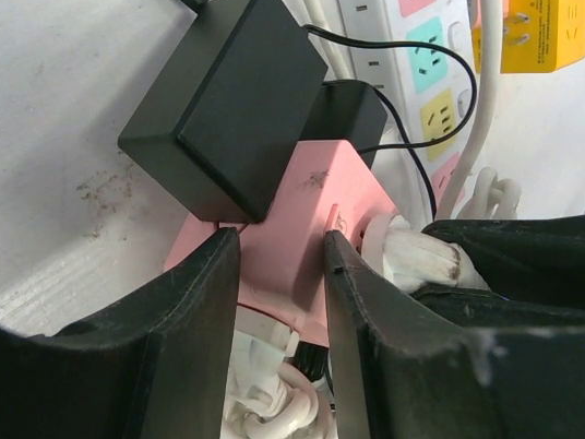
depth of the black rectangular power adapter at 210,137	13.7 centimeters
the black rectangular power adapter at 210,137 breadth	5.0 centimeters
the black rectangular power adapter at 210,137 major axis length	7.4 centimeters
the yellow cube adapter at 547,24 depth	30.3 centimeters
